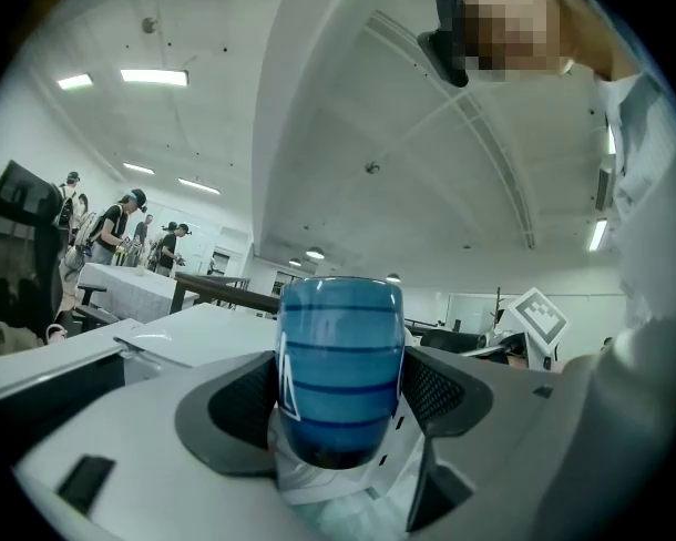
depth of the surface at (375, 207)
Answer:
355.1 centimetres, roughly.
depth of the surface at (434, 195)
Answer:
278.6 centimetres, roughly.
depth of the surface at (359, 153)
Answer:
239.5 centimetres, roughly.
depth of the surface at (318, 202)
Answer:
371.8 centimetres, roughly.
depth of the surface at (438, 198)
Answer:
283.6 centimetres, roughly.
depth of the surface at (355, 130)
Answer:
201.7 centimetres, roughly.
